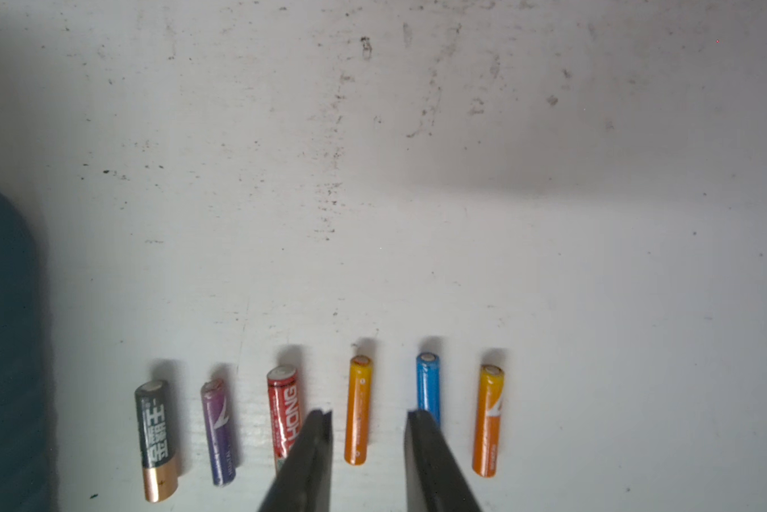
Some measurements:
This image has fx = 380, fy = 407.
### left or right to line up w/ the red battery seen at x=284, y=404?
left

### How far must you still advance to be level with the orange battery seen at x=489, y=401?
0.049 m

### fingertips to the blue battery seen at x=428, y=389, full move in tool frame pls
right: 0.029 m, down: 0.046 m and forward: 0.052 m

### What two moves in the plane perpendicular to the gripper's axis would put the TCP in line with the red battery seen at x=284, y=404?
left: 0.032 m and down: 0.052 m

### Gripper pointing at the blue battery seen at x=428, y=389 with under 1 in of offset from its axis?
nope

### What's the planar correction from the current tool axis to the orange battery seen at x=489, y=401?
right: 0.054 m and down: 0.050 m

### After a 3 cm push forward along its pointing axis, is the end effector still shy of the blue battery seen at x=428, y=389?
yep

